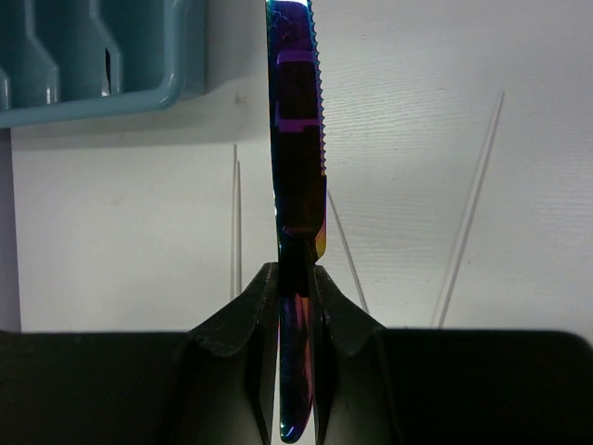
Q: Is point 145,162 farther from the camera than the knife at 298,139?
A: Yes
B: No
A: A: Yes
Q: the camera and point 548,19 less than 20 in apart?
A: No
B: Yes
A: B: Yes
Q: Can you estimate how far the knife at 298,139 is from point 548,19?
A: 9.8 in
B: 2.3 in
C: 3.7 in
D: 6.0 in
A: A: 9.8 in
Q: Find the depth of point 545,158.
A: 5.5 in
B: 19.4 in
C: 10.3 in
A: C: 10.3 in
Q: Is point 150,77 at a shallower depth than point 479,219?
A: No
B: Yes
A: A: No
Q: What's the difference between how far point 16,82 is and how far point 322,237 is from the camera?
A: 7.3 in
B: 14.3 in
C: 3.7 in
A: B: 14.3 in
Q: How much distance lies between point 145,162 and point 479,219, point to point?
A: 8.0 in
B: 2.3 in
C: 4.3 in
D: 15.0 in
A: D: 15.0 in
